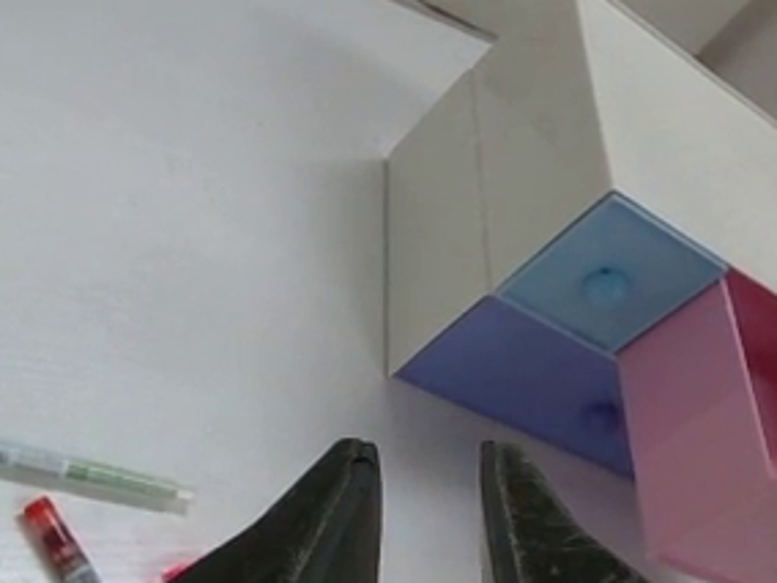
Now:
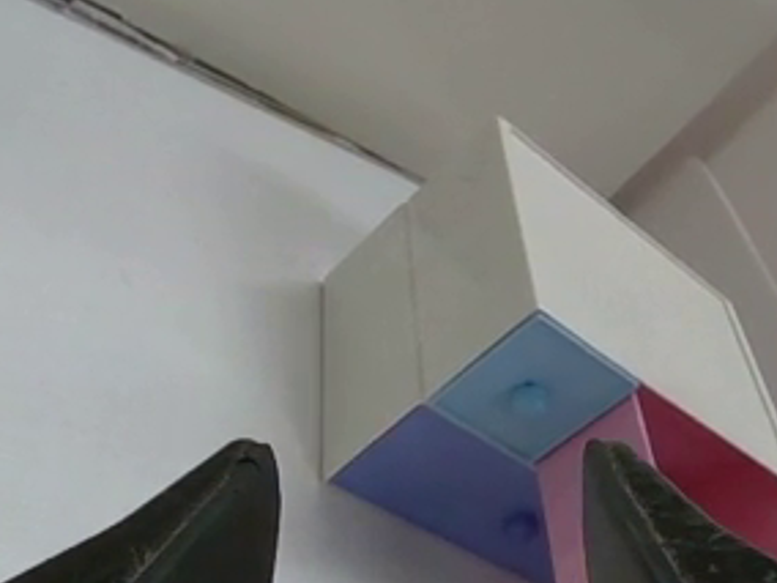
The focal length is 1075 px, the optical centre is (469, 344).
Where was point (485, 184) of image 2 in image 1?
[556, 46]
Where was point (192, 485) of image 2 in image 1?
on the gripper
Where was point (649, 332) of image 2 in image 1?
[741, 208]
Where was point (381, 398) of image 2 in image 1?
[447, 287]
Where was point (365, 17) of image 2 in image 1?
out of view
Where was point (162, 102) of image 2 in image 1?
out of view
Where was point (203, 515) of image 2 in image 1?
on the gripper
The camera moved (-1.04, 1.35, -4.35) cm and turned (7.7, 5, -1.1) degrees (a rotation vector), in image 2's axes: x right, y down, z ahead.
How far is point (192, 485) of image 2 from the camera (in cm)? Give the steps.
Same point in image 1: it moves with the camera, so can't triangulate
Depth by eye ≈ 12.2 cm
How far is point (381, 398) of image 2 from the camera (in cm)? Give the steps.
Same point in image 1: (447, 287)
Lens distortion: small
With the camera's turn undone = (447, 287) rotated by (-7.7, -5, 1.1) degrees = (352, 431)
Shift in y = 431 − 398 = 33 px
Pixels from centre = 431 − 344 = 87 px
Depth = (focal length × move down − pixels from centre × move ahead) / shift = (1075 × 1.35 − 87 × (-4.35)) / 33 = (1451.25 − (-378.45)) / 33 = 1829.7 / 33 = 55.4 cm
